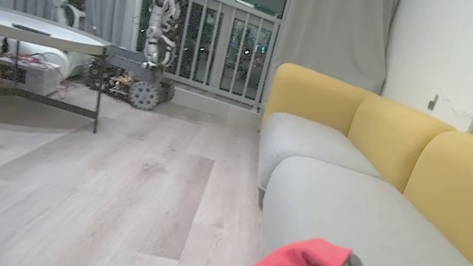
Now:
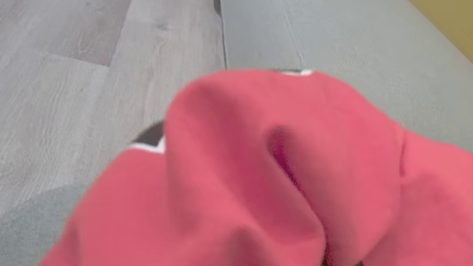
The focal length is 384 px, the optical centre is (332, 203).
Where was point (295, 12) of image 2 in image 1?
[313, 222]
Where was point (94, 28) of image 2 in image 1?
[170, 231]
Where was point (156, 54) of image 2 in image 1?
[213, 247]
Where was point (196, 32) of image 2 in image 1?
[244, 227]
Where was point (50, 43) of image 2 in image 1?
[138, 244]
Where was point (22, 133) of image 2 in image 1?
out of view
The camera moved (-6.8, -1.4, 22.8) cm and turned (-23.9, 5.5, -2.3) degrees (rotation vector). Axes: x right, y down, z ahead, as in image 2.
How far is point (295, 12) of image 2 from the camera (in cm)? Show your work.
Match in image 1: (313, 222)
Lens distortion: small
Corrected for the turn = (313, 222) rotated by (23.9, -5.5, 2.3) degrees = (275, 53)
Disparity in y = 53 - 12 = 41 px
Pixels from centre = 53 - 203 = -150 px
Depth = (focal length * move down - pixels from centre * move ahead) / disparity = (384 * (-1.4) - (-150) * 22.8) / 41 = (-537.6 - (-3420)) / 41 = 2882.4 / 41 = 70.3 cm
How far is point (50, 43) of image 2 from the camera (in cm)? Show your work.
Match in image 1: (138, 244)
Lens distortion: too large to triangulate
Estimated depth ≈ 91.4 cm
